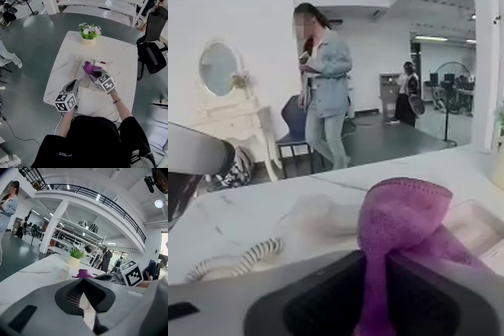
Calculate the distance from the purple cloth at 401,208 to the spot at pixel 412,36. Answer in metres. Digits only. 5.83
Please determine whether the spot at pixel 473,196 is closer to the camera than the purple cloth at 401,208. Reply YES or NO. NO.
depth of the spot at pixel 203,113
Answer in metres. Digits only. 2.04
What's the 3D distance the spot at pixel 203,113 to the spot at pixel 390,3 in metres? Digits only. 3.77
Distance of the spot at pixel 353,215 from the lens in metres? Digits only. 0.24
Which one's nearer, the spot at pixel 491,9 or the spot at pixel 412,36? spot at pixel 491,9
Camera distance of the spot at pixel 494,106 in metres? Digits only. 1.46
